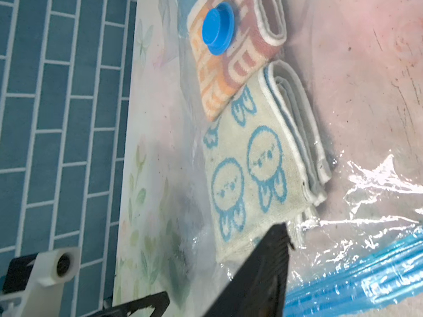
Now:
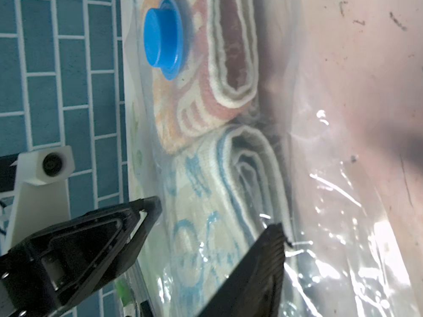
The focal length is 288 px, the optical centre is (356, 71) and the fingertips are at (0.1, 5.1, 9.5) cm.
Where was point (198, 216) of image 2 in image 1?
[240, 144]
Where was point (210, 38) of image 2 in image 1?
[257, 11]
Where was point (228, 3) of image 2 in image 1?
out of view
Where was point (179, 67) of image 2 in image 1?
[229, 43]
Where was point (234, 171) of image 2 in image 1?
[276, 82]
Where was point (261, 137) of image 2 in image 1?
[290, 69]
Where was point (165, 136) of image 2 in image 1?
[213, 97]
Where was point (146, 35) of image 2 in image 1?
[205, 27]
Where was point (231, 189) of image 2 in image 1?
[274, 91]
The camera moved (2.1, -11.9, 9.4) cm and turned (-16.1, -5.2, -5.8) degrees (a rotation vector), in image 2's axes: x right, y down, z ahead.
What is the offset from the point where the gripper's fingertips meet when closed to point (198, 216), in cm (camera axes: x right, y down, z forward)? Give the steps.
Match in image 1: (240, 144)
Lens distortion: small
With the camera's turn undone = (240, 144) rotated by (16.1, 5.2, 5.8) degrees = (270, 51)
Disparity in y = 51 - 216 = -165 px
Pixels from centre = 51 - 71 = -20 px
Depth = (focal length * move down - pixels from centre * move ahead) / disparity = (288 * (-11.9) - (-20) * 9.4) / (-165) = (-3427.2 - (-188)) / (-165) = -3239.2 / (-165) = 19.6 cm
Right of the camera ≈ -10.8 cm
Down from the camera ≈ 9.3 cm
Offset = (right, down, depth) - fingertips = (-10.8, 9.3, 19.6) - (0.1, 5.1, 9.5) = (-10.9, 4.2, 10.1) cm
If I closed now, would that point be between the fingertips? no
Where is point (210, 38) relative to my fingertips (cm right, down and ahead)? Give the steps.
Match in image 1: (257, 11)
Lens distortion: small
With the camera's turn undone = (257, 11) rotated by (16.1, 5.2, 5.8) degrees = (288, -88)
Disparity in y = -88 - 38 = -126 px
Pixels from centre = -88 - 71 = -159 px
Depth = (focal length * move down - pixels from centre * move ahead) / disparity = (288 * (-11.9) - (-159) * 9.4) / (-126) = (-3427.2 - (-1494.6)) / (-126) = -1932.6 / (-126) = 15.3 cm
Right of the camera ≈ -7.8 cm
Down from the camera ≈ -1.6 cm
Offset = (right, down, depth) - fingertips = (-7.8, -1.6, 15.3) - (0.1, 5.1, 9.5) = (-7.9, -6.7, 5.8) cm
If I closed now, would that point be between the fingertips? no
